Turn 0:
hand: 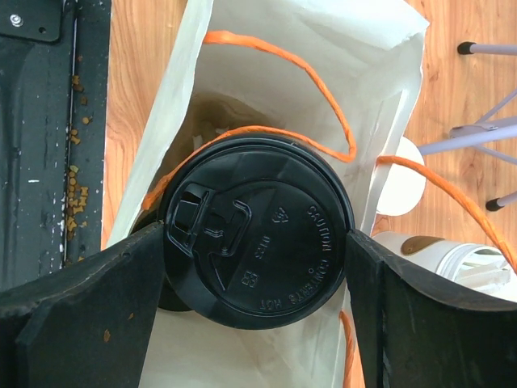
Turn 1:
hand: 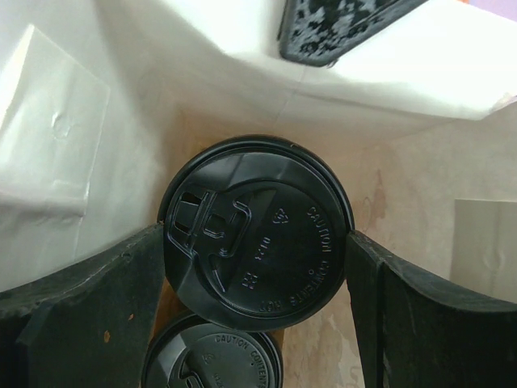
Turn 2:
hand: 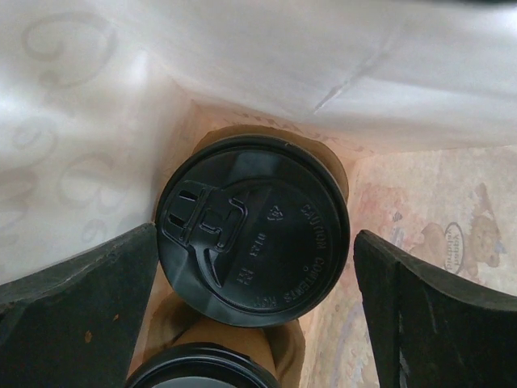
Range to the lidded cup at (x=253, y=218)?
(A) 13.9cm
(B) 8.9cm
(A) 13.9cm
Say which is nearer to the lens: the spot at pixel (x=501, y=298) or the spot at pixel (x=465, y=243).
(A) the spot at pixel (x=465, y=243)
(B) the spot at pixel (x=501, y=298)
(B) the spot at pixel (x=501, y=298)
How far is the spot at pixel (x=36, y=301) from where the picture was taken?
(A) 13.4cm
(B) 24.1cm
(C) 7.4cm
(C) 7.4cm
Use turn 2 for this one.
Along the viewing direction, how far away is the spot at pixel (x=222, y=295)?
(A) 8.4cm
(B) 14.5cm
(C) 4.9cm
(B) 14.5cm
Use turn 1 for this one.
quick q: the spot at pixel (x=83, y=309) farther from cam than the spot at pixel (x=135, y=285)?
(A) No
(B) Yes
(A) No
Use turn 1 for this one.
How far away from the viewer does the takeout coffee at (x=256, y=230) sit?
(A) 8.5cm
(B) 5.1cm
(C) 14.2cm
(C) 14.2cm
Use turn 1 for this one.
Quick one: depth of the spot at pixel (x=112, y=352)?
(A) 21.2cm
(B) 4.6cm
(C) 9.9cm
(C) 9.9cm
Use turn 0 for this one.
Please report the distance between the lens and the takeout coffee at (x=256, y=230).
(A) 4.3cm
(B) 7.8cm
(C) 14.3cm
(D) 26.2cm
(C) 14.3cm
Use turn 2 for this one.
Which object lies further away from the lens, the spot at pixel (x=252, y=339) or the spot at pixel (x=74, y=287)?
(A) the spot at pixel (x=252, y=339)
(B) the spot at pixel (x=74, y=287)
(A) the spot at pixel (x=252, y=339)
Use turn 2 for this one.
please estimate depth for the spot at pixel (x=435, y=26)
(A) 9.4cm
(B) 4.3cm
(A) 9.4cm
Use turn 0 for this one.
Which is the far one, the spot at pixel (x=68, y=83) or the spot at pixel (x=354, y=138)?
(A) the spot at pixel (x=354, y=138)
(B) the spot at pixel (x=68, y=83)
(B) the spot at pixel (x=68, y=83)
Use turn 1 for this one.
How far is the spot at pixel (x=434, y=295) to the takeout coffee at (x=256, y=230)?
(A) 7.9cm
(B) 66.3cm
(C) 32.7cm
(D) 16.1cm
(A) 7.9cm
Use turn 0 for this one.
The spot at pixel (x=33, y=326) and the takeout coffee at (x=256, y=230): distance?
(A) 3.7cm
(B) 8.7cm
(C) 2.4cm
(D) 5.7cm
(B) 8.7cm
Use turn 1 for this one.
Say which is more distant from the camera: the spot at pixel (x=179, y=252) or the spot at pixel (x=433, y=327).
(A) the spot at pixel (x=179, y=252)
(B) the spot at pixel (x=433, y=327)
(A) the spot at pixel (x=179, y=252)
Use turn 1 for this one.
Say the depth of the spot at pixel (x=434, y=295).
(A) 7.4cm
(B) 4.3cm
(A) 7.4cm
